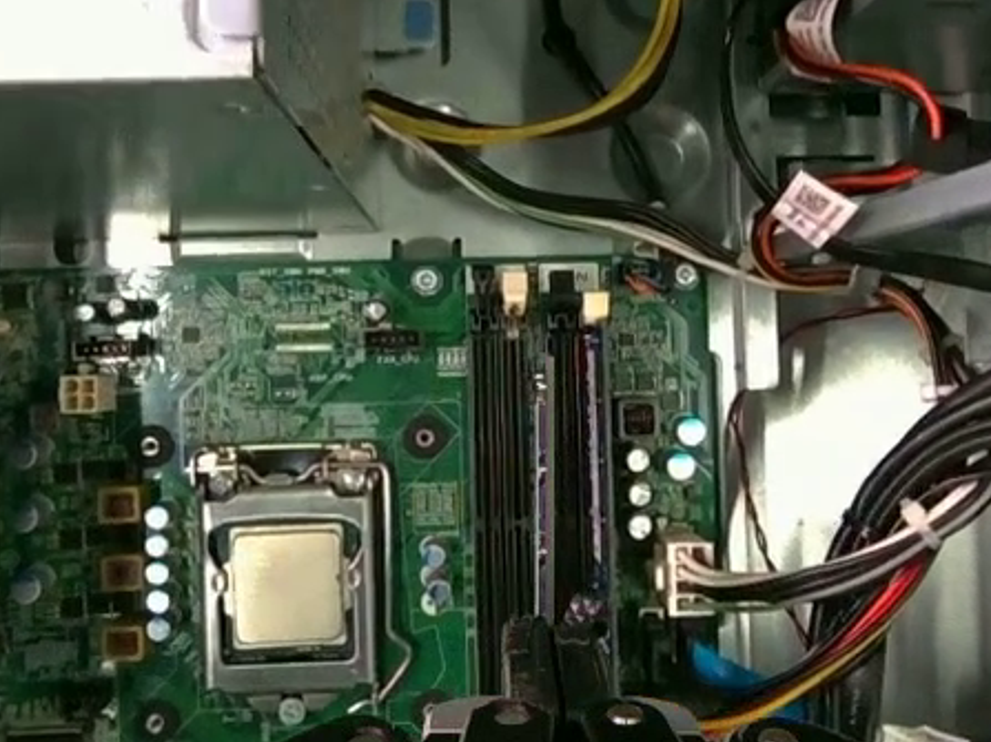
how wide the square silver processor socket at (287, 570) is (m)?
0.031 m
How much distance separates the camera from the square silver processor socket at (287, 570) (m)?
0.235 m
